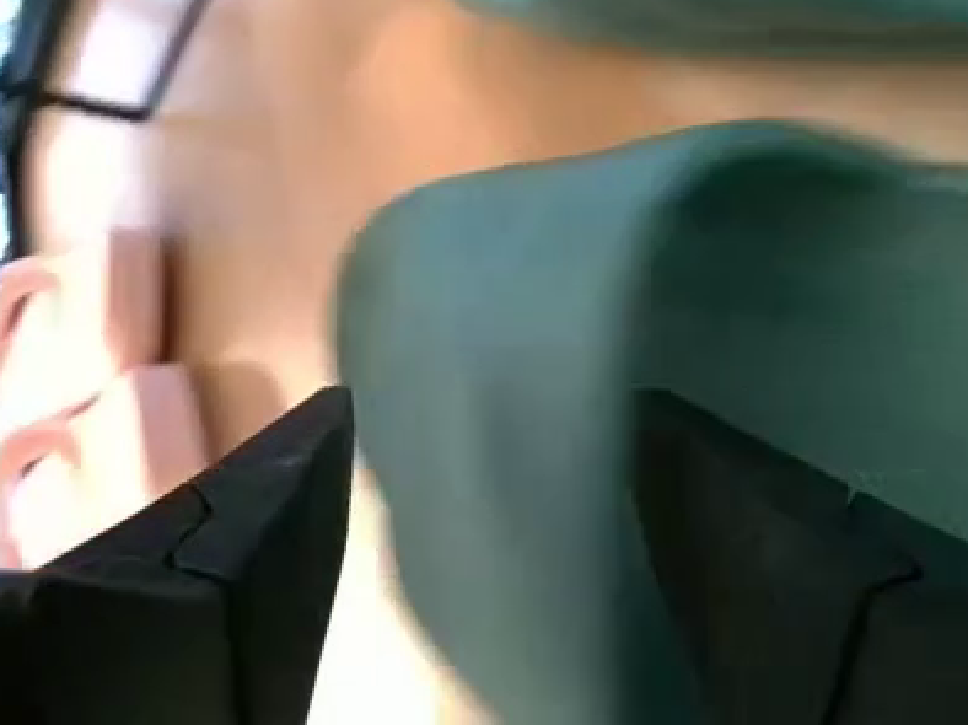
In the wrist camera image, the vertical offset of the wide green strap located at (925, 318) from the gripper's pointing line is 10 mm up.
The side-to-side move that centers the gripper on the wide green strap located at (925, 318) is 66 mm right.
Only counting the approach direction, the wide green strap located at (925, 318) is forward of the fingertip plane by 15 mm.
